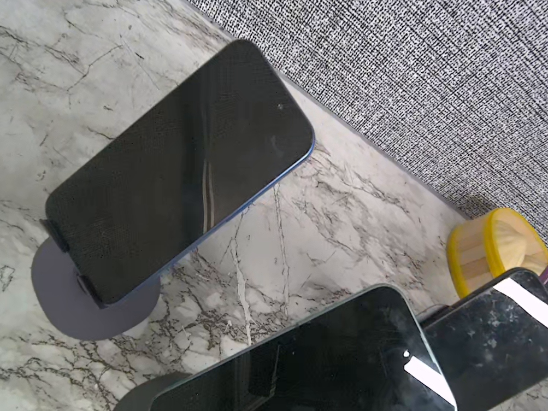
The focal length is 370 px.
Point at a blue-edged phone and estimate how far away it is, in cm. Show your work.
Position in the image: (221, 139)
Opposite edges: (71, 258), (284, 87)
Size in pixels = sqrt((284 - 71)^2 + (258 - 87)^2) = 273 px
Real size ≈ 14.2 cm
Depth = focal length * real size / size in pixels = 370 * 14.2 / 273 = 19.2 cm
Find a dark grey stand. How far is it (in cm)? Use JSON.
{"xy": [89, 322], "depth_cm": 24.9}
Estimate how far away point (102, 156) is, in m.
0.199
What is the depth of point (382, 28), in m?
0.430
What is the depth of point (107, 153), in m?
0.198
